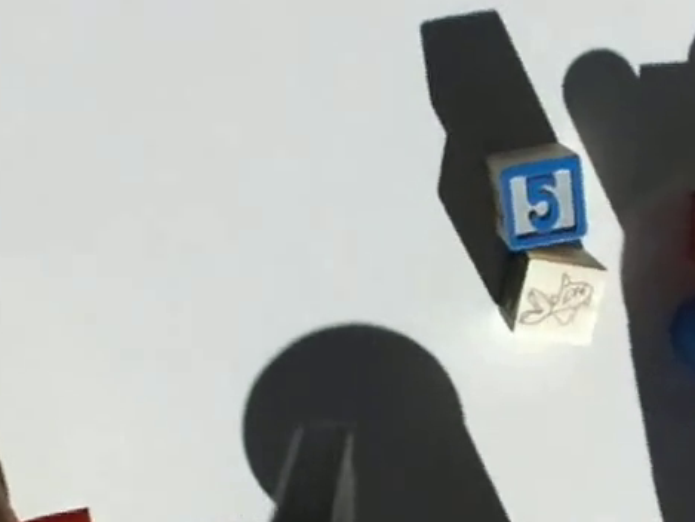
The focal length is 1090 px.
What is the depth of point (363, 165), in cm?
40.1
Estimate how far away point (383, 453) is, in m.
0.44
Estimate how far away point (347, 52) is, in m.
0.39
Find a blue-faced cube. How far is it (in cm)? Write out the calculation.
Position in the image: (537, 177)
Edges: (532, 148), (548, 244)
Apparent size = √((548 − 532)² + (244 − 148)²) = 97 px
Physical size ≈ 3.5 cm
Depth = focal length × physical size / apparent size = 1090 × 3.5 / 97 = 39.3 cm
